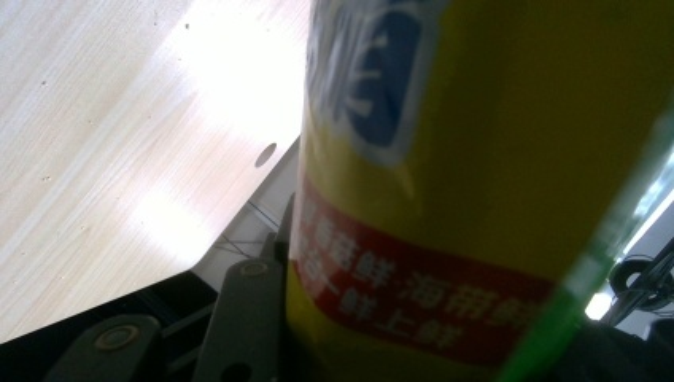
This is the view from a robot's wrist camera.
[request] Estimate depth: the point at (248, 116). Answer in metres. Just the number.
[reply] 0.373
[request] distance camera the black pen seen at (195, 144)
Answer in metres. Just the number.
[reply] Not in view
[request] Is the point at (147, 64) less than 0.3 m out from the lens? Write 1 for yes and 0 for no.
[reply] 1
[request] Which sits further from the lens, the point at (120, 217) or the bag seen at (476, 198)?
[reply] point at (120, 217)
